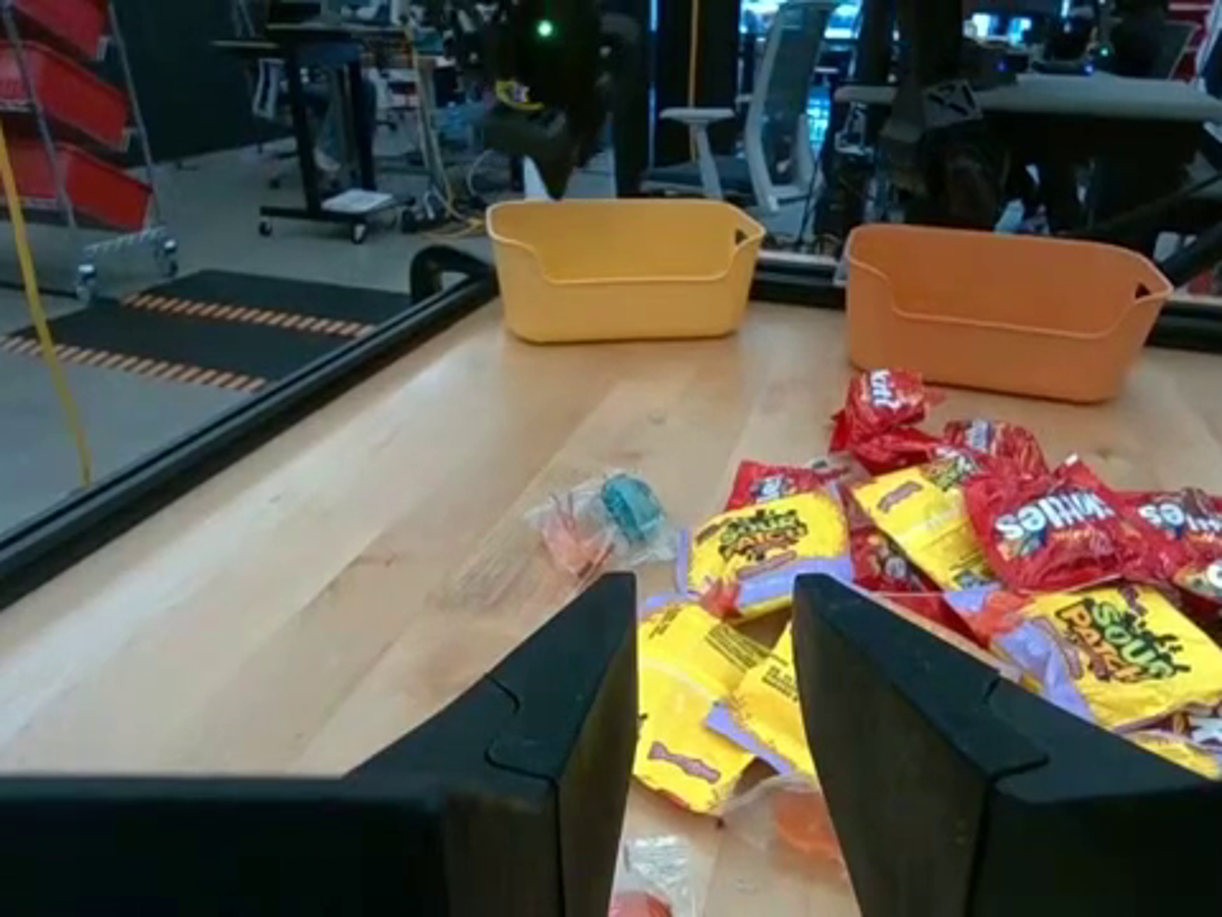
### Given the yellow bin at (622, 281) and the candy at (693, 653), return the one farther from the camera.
The yellow bin

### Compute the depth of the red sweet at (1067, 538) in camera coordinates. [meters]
0.311 meters

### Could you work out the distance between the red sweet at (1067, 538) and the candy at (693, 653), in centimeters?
14.9 centimeters

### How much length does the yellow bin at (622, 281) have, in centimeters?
18.8 centimeters

